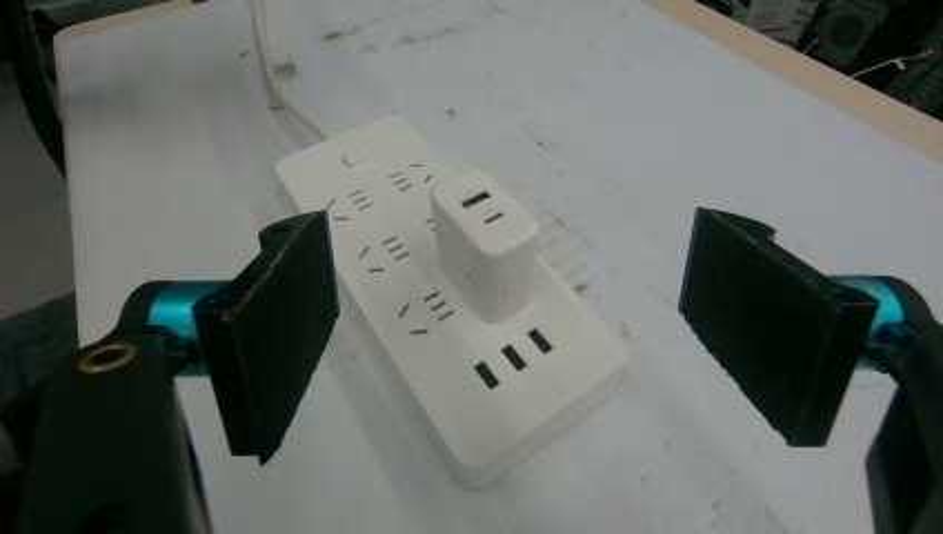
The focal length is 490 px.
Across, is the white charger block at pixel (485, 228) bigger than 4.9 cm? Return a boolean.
True

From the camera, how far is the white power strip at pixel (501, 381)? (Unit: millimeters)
198

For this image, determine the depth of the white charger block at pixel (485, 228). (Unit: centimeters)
19

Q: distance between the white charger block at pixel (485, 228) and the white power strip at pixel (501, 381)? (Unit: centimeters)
6

